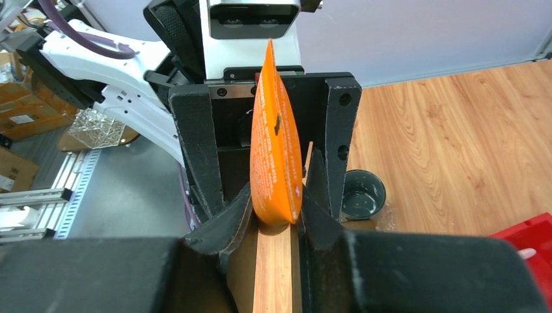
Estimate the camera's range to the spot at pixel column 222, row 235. Estimated at 7.8 cm.
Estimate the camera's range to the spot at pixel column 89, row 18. Estimated at 60.2 cm.
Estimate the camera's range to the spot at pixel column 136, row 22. Estimated at 62.7 cm.
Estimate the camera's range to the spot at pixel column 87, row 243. Estimated at 3.4 cm.
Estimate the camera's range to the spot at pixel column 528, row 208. Estimated at 48.6 cm.
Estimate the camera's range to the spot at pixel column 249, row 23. Estimated at 15.1 cm.
